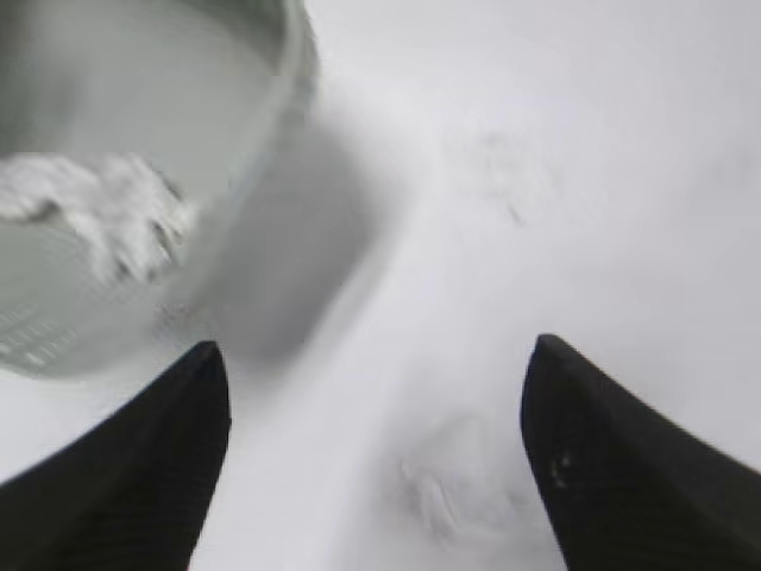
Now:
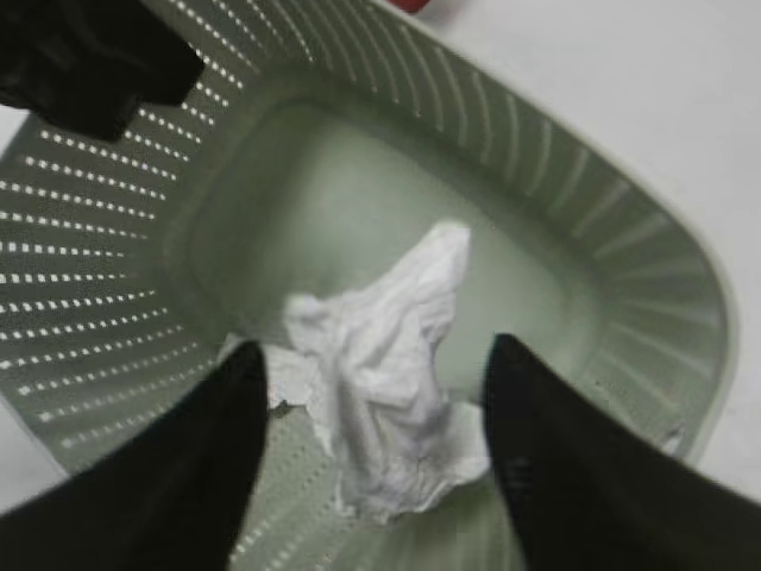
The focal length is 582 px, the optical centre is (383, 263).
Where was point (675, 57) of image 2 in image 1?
out of view
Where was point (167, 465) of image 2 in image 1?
on the gripper
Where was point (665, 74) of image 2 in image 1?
out of view
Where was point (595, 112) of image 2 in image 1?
out of view
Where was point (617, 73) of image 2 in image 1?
out of view
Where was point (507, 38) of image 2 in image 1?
out of view
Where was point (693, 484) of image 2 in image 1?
on the gripper
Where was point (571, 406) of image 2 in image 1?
on the gripper
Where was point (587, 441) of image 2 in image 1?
on the gripper
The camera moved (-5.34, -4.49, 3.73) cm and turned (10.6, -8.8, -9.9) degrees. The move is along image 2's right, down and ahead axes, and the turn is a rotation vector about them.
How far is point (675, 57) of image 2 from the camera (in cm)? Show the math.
Same point in image 1: out of view, so can't triangulate
Depth ≈ 29.9 cm
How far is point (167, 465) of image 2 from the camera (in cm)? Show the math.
Same point in image 1: it moves with the camera, so can't triangulate
Depth ≈ 7.6 cm
